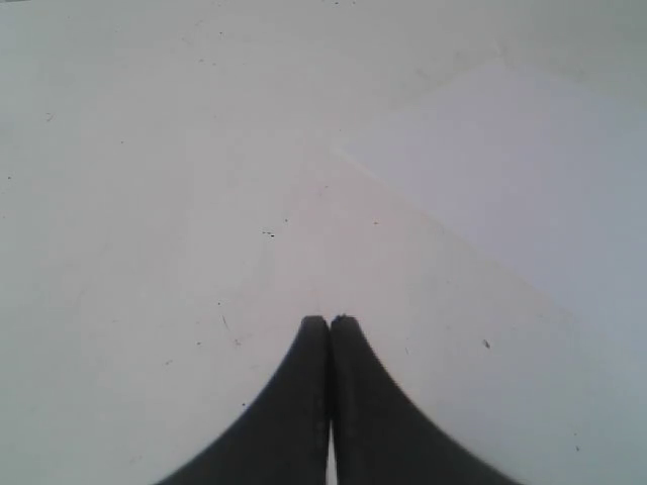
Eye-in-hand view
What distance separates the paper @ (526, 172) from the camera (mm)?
approximately 357 mm

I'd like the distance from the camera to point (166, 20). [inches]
approximately 22.8 in

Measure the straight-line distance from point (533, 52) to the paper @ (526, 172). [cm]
approximately 19.1 cm

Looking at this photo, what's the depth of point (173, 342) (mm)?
approximately 266 mm

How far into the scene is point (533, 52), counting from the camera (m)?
approximately 0.485 m

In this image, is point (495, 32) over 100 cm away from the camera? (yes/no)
no

